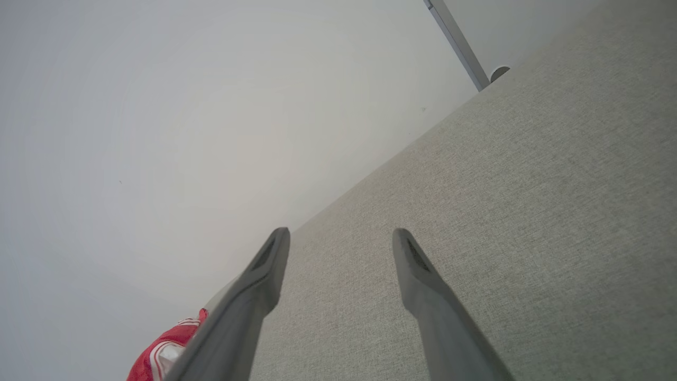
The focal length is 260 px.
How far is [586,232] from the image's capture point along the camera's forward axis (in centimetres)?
15.2

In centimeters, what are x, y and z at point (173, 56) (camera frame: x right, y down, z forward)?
(-34.5, -32.2, 53.5)

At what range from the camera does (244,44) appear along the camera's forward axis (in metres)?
0.516

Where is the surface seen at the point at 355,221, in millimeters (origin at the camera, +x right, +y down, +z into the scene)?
(23, 16, 376)

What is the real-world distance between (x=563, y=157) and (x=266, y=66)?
0.533 m

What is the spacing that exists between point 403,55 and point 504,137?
1.137 ft

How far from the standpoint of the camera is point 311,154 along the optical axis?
2.046 feet

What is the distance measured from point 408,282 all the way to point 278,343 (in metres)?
0.287

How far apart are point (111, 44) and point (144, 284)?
2.255 ft

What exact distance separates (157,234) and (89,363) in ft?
2.033

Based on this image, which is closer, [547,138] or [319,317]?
[547,138]

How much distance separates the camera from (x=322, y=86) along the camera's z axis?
54.6 centimetres

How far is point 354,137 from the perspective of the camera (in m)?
0.597

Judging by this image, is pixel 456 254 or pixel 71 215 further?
pixel 71 215

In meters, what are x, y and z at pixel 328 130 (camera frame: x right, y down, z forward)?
(-0.024, -0.181, 0.593)

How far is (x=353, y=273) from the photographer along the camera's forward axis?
0.968ft

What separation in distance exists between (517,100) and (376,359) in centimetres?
29.8

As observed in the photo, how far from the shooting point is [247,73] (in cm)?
54.2

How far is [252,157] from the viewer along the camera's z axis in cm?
63.5

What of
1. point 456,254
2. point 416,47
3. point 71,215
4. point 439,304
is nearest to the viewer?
point 439,304

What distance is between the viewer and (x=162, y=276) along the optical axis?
0.826 m

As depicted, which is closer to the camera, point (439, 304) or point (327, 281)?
point (439, 304)

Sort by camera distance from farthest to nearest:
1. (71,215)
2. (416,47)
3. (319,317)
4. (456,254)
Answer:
(71,215), (416,47), (319,317), (456,254)
